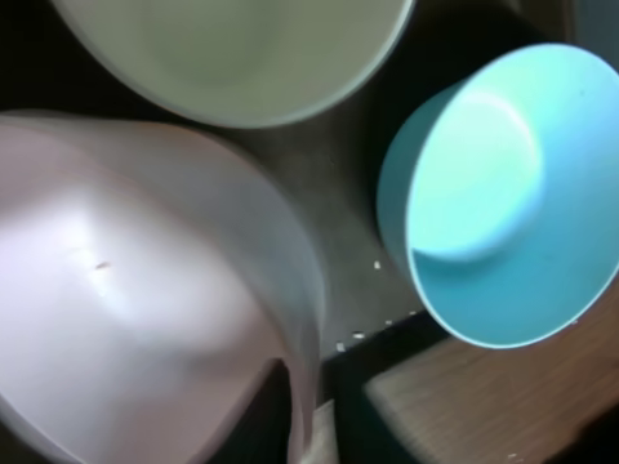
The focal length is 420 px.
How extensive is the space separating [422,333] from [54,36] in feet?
0.676

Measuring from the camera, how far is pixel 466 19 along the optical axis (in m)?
0.188

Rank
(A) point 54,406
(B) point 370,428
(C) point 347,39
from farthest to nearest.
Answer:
(C) point 347,39 → (A) point 54,406 → (B) point 370,428

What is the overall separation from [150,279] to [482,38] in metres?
0.181

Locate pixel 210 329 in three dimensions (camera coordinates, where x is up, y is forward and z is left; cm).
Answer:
(-3.8, 16.3, 3.9)

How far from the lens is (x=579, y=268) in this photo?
0.199 metres

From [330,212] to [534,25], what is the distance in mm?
134

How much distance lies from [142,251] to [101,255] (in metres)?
0.015

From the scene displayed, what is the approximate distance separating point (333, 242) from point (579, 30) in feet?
0.519

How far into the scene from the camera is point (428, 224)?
0.206 meters

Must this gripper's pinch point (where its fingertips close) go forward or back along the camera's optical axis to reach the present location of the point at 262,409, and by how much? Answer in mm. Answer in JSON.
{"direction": "back", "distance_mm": 24}

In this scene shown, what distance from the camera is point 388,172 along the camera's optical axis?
0.181 metres

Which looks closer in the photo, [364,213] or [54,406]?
[54,406]

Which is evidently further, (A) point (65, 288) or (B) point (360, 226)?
(B) point (360, 226)

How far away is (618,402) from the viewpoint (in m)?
0.292

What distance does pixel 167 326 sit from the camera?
162 millimetres

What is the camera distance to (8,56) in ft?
0.455

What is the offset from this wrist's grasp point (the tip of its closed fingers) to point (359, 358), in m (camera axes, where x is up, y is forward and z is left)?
(-0.030, 0.117, -0.027)

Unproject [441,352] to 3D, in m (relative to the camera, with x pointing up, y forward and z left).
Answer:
(-0.066, 0.228, -0.072)

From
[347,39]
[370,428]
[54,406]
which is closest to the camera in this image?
[370,428]

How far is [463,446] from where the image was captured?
25.1 cm

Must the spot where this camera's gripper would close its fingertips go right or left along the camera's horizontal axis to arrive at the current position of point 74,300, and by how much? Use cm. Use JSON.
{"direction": "left", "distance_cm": 8.6}

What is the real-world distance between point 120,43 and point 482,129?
0.527 ft

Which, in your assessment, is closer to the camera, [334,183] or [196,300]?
[196,300]

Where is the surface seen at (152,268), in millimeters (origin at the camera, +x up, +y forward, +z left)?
(-14, 159, 60)

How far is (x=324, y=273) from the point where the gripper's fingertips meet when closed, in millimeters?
101

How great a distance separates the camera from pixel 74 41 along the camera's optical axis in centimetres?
14.4
